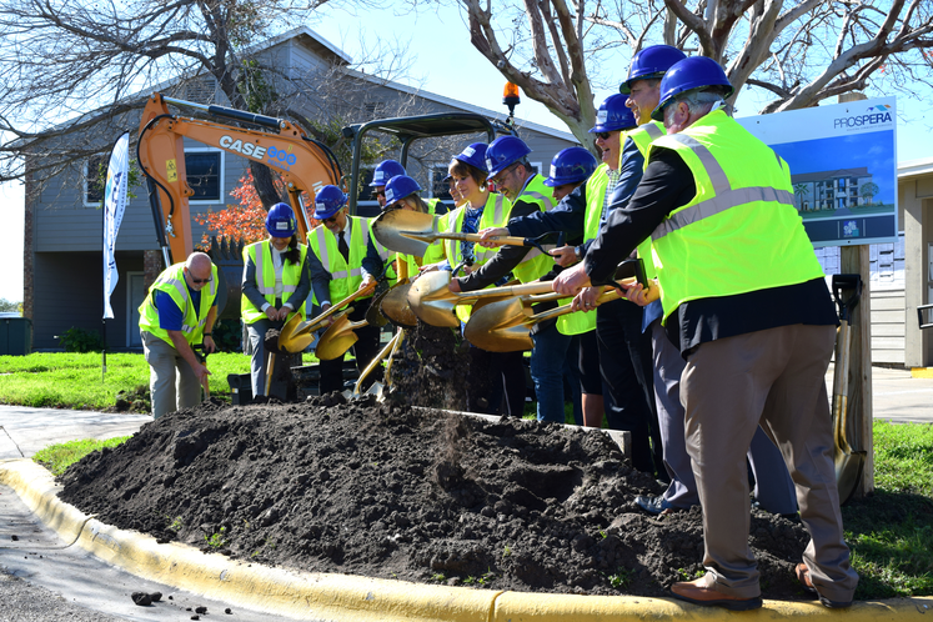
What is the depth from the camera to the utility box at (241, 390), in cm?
759.8
